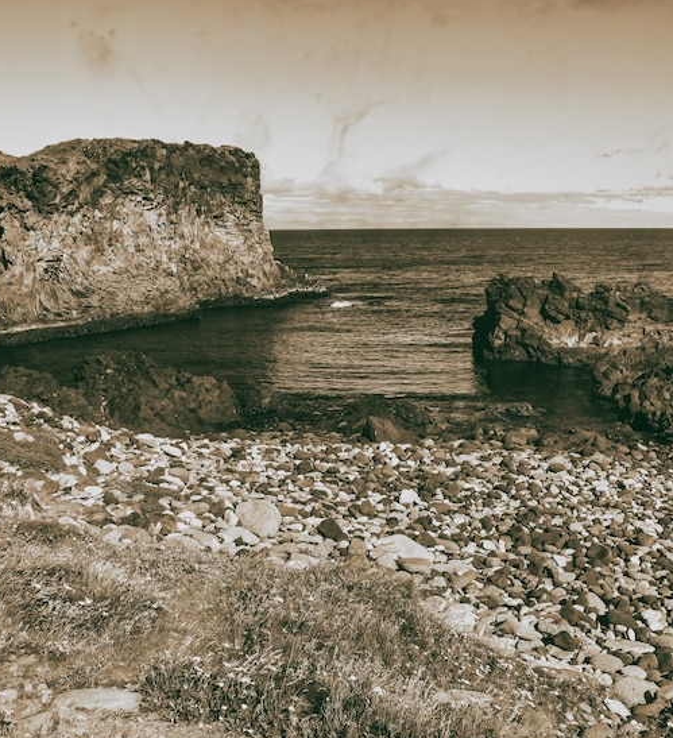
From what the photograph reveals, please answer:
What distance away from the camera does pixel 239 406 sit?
92.9 feet

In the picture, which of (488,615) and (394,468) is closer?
(488,615)

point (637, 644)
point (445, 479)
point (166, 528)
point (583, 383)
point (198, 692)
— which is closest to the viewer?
point (198, 692)

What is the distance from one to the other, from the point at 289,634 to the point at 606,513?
1137 cm

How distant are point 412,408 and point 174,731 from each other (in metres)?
24.0

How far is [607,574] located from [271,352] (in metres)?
34.7

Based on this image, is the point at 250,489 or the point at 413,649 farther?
the point at 250,489

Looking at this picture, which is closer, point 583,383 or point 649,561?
point 649,561

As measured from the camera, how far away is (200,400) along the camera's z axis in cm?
2634

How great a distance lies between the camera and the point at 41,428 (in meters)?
17.7

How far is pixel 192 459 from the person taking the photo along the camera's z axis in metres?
18.6

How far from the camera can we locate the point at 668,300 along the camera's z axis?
44.2 m

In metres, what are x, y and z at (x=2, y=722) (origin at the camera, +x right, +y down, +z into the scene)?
(-2.48, 2.61, 4.84)

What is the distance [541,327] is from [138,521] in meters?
37.1

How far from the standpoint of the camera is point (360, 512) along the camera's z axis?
1516 cm

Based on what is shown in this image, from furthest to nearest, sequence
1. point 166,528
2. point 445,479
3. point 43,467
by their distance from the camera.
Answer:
1. point 445,479
2. point 43,467
3. point 166,528

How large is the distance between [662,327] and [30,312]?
160ft

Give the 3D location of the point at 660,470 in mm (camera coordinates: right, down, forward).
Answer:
(10283, 3209, 20882)

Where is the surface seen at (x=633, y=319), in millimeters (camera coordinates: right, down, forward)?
(20136, -3398, 44336)

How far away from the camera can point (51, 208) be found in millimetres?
56589

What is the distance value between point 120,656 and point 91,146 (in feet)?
207

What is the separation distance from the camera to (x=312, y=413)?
28.5 meters

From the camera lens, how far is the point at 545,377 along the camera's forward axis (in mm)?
39795
